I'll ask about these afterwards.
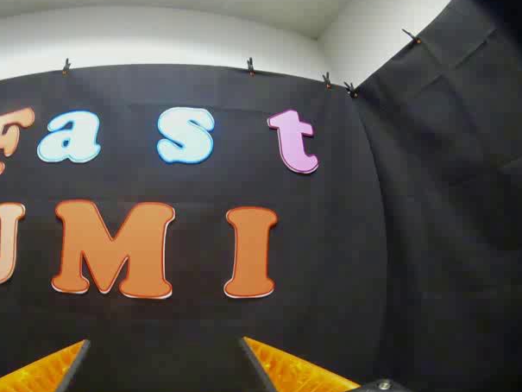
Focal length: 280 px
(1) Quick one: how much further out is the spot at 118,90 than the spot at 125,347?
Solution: I'd say 10 inches.
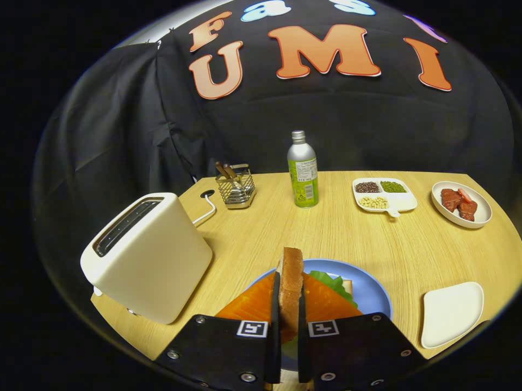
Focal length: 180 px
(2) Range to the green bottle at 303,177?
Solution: Approximately 15 inches.
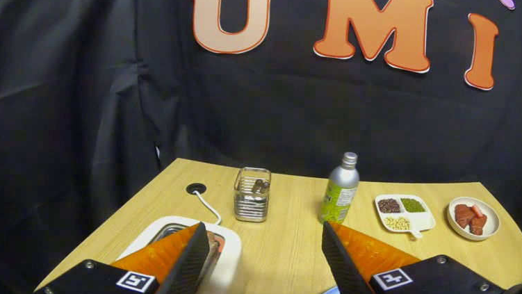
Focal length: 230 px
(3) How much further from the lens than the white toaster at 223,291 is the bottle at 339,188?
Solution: About 9 inches.
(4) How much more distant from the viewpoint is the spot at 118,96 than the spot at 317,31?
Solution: Around 4 inches, I think.
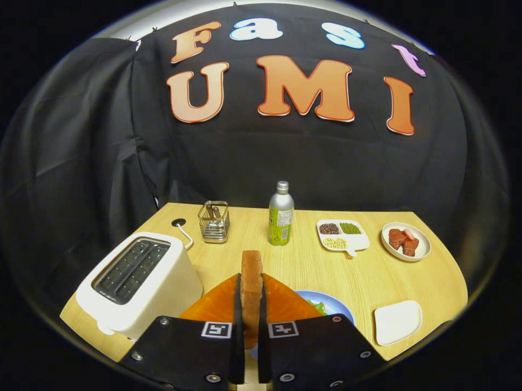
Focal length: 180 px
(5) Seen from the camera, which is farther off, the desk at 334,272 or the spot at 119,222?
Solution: I think the spot at 119,222.
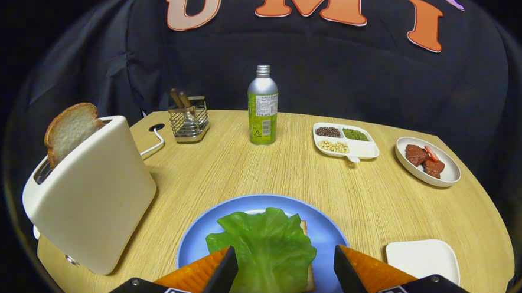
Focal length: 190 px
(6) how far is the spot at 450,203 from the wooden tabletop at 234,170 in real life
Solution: Estimated: 19 inches.
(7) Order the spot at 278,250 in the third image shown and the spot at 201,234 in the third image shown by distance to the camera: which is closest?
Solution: Going with the spot at 201,234 in the third image shown.
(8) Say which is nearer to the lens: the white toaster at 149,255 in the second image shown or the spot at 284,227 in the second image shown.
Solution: The white toaster at 149,255 in the second image shown is closest.
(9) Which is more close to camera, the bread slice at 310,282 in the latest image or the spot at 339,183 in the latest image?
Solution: Looks like the bread slice at 310,282 in the latest image.
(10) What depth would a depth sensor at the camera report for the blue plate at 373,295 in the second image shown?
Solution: I'd estimate 7 inches.
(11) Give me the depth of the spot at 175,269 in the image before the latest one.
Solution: Depth: 8 inches.
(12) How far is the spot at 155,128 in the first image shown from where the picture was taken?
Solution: About 34 inches from the camera.
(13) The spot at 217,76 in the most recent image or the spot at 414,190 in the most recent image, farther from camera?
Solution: Looks like the spot at 217,76 in the most recent image.
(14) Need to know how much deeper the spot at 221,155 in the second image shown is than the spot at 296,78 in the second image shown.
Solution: 15 inches behind.
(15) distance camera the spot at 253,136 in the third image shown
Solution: 30 inches.
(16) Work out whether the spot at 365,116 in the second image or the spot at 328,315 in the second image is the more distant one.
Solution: The spot at 365,116 in the second image.
